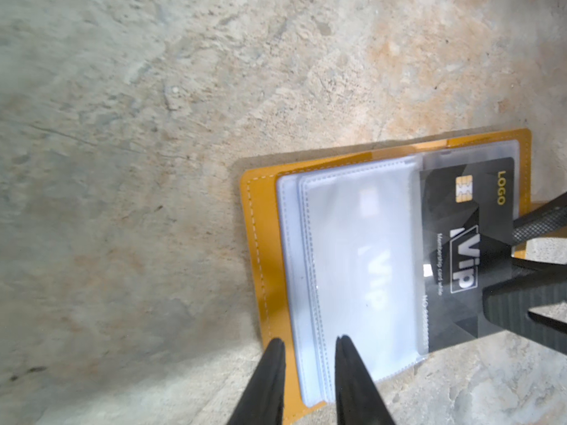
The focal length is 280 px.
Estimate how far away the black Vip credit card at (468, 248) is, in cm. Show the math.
Physical size ~ 8.5 cm
Edges: (466, 164), (472, 339)
Size in pixels = sqrt((472 - 466)**2 + (339 - 164)**2) = 175 px
Distance from the camera = focal length * physical size / size in pixels = 280 * 8.5 / 175 = 13.6 cm
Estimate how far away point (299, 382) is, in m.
0.119
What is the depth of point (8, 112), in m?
0.076
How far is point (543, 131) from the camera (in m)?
0.164
